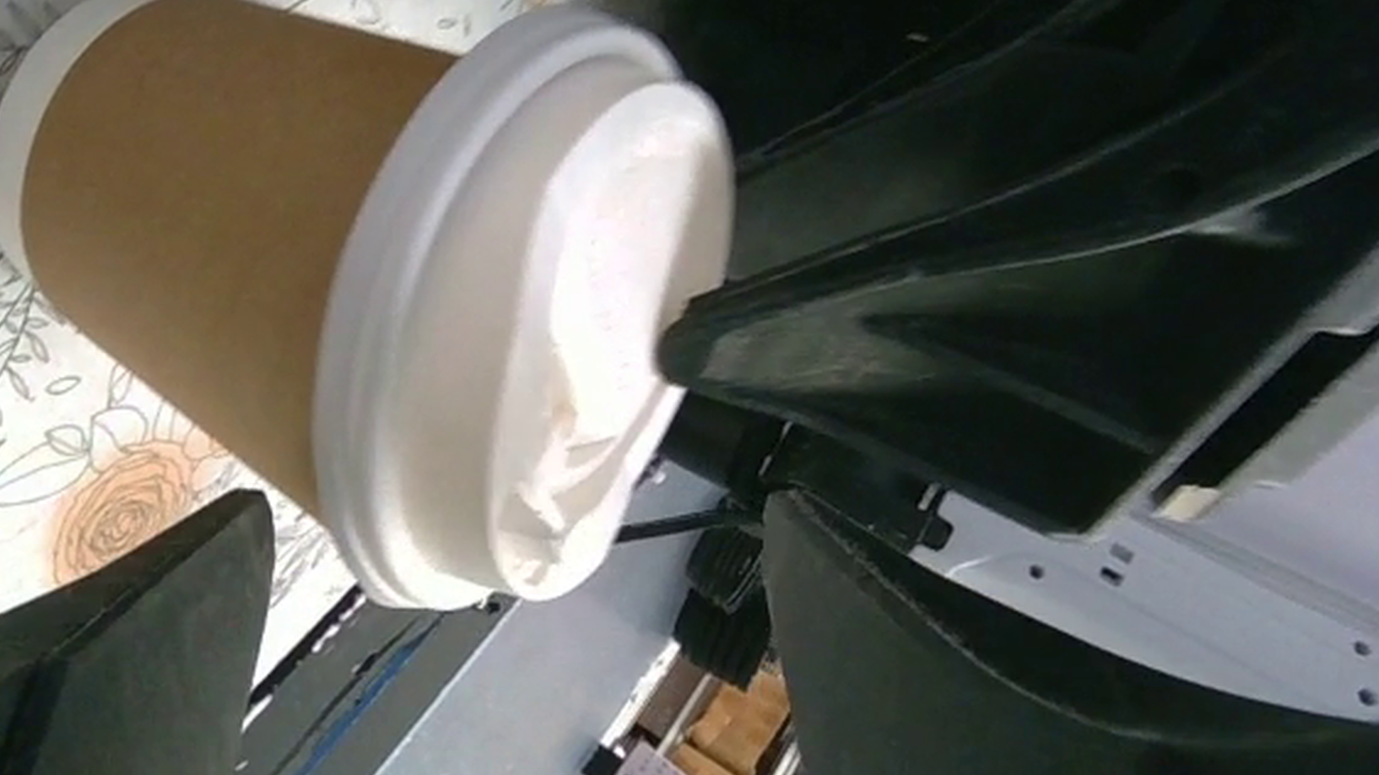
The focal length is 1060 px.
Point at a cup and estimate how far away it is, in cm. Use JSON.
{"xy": [376, 236], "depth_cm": 12.1}
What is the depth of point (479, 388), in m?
0.126
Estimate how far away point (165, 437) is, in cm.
24.5
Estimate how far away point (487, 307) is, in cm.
12.4
